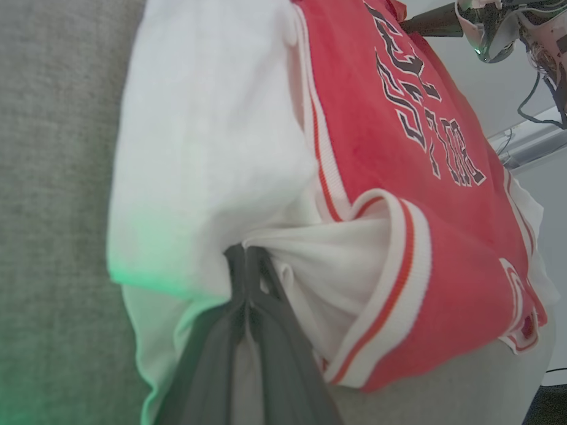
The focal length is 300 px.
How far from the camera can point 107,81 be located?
6.3 centimetres

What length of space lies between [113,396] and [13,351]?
20 millimetres

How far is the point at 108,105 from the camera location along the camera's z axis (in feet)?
0.21

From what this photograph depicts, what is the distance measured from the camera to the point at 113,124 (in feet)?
0.21

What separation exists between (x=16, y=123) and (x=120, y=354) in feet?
0.16

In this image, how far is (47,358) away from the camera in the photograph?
0.157 feet

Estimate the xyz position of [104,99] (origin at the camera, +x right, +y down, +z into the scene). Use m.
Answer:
(-0.040, -0.026, 0.063)

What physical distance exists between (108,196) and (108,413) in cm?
4.2

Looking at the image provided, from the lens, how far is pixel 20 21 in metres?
0.05

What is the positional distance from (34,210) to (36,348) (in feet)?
0.08

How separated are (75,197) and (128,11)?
0.05 meters

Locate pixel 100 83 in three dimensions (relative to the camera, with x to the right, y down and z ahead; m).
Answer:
(-0.041, -0.029, 0.062)

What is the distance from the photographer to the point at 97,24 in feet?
0.21

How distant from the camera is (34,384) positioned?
46mm

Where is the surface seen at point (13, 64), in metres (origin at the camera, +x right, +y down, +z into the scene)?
(-0.054, -0.030, 0.052)

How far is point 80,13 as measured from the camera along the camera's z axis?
6.3 centimetres

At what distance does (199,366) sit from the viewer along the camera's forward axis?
0.06 meters
